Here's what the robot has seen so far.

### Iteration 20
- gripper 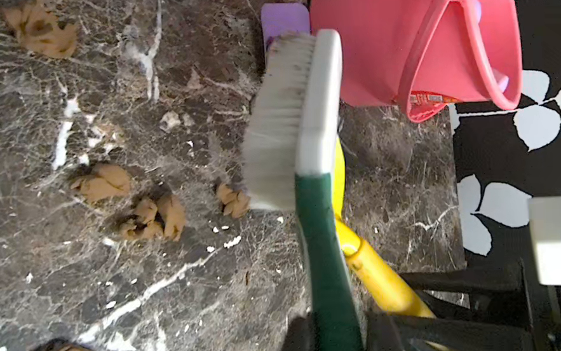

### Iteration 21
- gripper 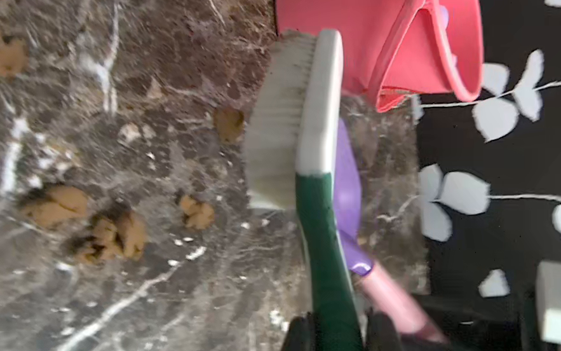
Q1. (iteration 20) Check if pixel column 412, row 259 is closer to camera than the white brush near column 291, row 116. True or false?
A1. false

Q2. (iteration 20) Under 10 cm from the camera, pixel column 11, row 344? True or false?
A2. false


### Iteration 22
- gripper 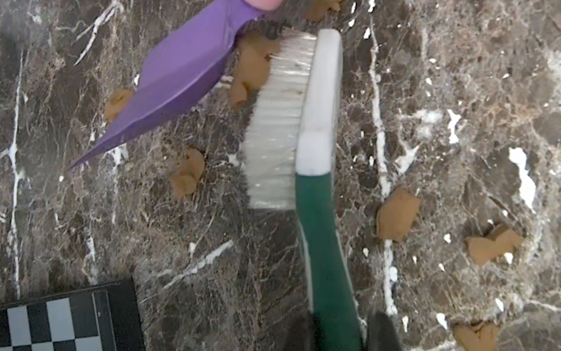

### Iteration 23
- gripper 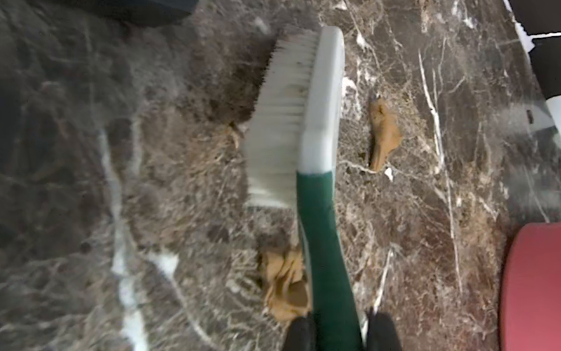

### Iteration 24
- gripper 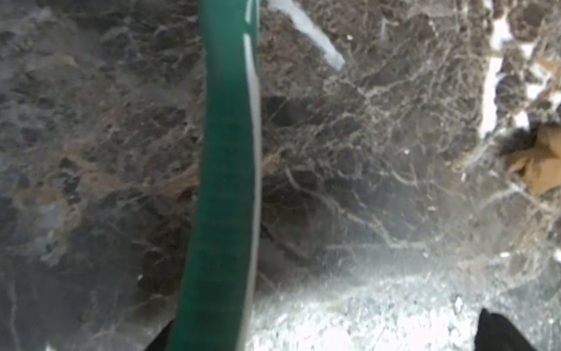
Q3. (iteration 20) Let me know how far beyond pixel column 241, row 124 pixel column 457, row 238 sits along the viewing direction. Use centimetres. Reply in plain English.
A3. My estimate is 38 cm.

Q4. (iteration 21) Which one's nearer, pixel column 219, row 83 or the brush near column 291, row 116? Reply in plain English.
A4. The closer one is the brush near column 291, row 116.

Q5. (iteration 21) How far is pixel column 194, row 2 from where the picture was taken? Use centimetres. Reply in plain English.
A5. Maybe 35 cm.

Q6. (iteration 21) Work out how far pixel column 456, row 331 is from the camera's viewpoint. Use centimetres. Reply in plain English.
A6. I'd say 33 cm.

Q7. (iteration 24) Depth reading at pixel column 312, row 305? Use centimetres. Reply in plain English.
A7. Maybe 14 cm.

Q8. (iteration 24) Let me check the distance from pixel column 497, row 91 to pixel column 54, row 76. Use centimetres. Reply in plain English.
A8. Straight line: 13 cm.

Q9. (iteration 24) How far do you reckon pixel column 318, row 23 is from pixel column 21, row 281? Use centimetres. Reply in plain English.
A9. 10 cm or so.

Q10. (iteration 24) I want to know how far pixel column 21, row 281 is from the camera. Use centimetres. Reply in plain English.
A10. That's 13 cm.

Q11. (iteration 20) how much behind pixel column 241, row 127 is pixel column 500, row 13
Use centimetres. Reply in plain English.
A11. 9 cm.

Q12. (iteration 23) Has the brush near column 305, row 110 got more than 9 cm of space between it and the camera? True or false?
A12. true

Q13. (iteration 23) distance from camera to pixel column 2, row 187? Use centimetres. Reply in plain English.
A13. It's roughly 12 cm from the lens.

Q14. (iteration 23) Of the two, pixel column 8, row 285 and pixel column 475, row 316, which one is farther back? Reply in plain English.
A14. Farther: pixel column 475, row 316

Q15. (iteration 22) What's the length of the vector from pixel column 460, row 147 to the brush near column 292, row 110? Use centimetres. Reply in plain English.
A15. roughly 14 cm

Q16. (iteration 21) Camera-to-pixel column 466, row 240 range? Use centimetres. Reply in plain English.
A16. About 83 cm from the camera.

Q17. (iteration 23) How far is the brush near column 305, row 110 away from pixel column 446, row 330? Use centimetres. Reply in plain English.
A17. Close to 23 cm.

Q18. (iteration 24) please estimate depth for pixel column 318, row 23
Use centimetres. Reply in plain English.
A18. Maybe 12 cm.

